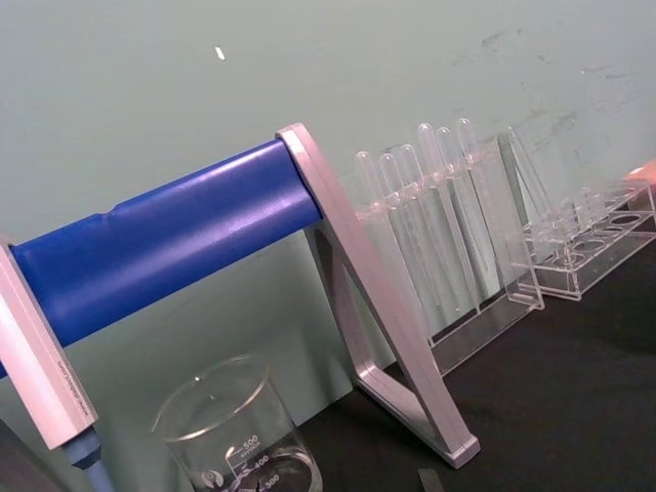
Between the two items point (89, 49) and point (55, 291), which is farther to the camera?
point (89, 49)

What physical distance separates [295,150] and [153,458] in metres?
0.351

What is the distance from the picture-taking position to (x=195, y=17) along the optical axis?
41.6 centimetres

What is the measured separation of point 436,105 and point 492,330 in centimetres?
29.5

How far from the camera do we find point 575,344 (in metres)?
0.404

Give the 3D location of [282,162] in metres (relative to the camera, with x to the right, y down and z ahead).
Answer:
(-0.035, -0.057, 0.299)

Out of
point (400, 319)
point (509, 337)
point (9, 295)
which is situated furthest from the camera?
point (509, 337)

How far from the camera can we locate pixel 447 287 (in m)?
0.518

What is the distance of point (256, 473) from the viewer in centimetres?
30.2

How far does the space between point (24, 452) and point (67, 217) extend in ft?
0.679

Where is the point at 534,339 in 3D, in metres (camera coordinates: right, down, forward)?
(0.219, 0.107, 0.430)

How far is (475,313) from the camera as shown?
518 millimetres

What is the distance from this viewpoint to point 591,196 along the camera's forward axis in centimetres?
63.9

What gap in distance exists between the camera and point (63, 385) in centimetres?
21.8

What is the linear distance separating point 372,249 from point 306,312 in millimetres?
179

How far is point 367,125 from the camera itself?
498mm

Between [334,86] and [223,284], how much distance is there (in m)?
0.263

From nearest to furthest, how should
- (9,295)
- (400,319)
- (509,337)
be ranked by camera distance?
(9,295) < (400,319) < (509,337)

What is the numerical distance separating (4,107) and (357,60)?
36.3 cm

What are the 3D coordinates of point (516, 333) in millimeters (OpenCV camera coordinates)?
(207, 104, 446)

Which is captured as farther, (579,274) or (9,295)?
(579,274)

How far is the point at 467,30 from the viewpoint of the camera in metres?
0.539
